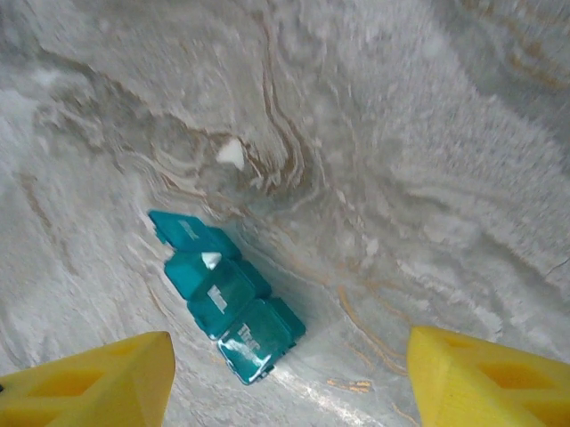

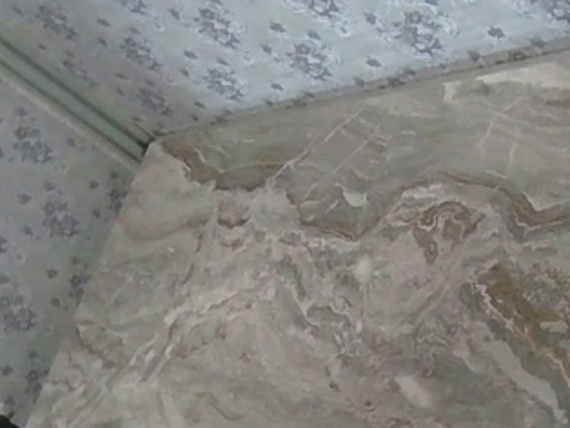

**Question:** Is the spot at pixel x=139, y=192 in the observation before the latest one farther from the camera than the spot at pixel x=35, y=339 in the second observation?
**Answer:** no

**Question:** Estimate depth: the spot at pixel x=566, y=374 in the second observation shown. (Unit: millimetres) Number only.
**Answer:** 379

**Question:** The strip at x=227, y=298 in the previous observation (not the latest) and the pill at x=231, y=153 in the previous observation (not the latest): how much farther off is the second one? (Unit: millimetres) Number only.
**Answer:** 37

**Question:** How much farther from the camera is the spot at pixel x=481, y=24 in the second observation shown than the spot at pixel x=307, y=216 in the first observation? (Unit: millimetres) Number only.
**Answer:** 341

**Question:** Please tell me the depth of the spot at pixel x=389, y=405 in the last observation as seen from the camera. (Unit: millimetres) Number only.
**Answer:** 445

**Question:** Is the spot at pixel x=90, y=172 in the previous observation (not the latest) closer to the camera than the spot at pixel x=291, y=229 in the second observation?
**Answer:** yes

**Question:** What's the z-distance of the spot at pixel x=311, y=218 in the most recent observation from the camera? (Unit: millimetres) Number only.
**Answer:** 589

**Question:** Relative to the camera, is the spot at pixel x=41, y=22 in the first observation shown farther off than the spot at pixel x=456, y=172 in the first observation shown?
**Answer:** yes

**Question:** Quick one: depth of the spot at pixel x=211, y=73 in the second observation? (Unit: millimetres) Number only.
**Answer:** 718

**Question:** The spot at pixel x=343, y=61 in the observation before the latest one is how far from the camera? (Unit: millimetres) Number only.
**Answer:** 196

